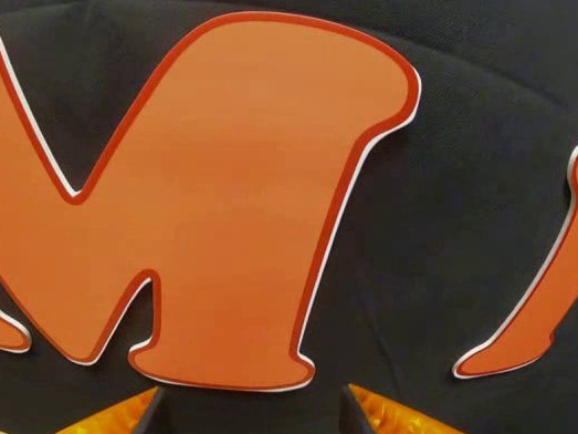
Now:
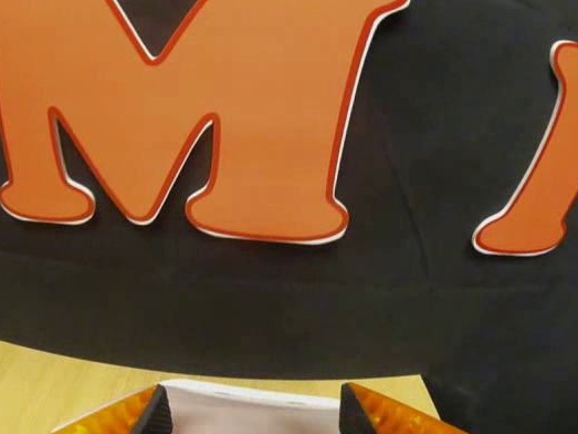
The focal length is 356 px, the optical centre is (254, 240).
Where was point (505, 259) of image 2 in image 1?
[486, 378]
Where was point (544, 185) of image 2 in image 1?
[537, 306]
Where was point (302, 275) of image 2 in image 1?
[261, 412]
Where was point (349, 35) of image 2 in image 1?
[331, 169]
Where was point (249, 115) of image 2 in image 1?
[195, 270]
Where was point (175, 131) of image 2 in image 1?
[108, 283]
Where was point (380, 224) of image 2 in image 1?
[351, 368]
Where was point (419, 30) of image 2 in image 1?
[420, 148]
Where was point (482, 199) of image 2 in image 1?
[469, 332]
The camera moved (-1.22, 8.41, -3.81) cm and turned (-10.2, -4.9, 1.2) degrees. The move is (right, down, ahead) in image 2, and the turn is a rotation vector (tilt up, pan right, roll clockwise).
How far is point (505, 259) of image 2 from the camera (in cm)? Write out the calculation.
In image 1: (486, 378)
Lens distortion: too large to triangulate
Depth by eye ≈ 34.3 cm
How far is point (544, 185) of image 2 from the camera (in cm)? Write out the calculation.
In image 1: (537, 306)
Lens distortion: too large to triangulate
Depth by eye ≈ 27.0 cm
